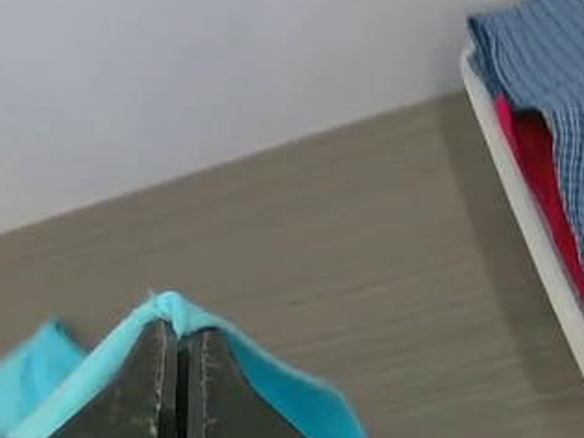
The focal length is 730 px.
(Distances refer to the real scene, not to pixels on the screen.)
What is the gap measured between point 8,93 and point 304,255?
12.68 inches

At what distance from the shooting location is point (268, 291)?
0.672 m

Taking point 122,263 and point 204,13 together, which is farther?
point 122,263

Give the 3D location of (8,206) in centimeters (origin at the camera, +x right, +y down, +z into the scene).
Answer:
(-32.4, -1.5, 79.7)

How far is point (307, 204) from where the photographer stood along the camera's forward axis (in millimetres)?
716

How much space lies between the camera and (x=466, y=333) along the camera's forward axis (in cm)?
59.5

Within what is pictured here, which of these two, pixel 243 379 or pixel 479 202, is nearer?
pixel 243 379

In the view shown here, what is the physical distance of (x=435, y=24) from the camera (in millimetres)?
679

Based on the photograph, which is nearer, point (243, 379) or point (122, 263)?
point (243, 379)

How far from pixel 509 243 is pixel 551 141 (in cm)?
11.2

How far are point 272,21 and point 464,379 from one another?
0.344 metres

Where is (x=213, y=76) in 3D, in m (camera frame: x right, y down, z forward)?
(-0.076, -0.135, 0.691)

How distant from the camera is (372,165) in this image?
2.357 ft

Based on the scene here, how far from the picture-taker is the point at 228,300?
0.680 m

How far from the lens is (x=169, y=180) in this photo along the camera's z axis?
792 mm

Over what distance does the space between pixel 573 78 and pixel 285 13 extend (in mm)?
246

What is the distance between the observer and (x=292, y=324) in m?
0.645

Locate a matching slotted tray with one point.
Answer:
[568, 313]
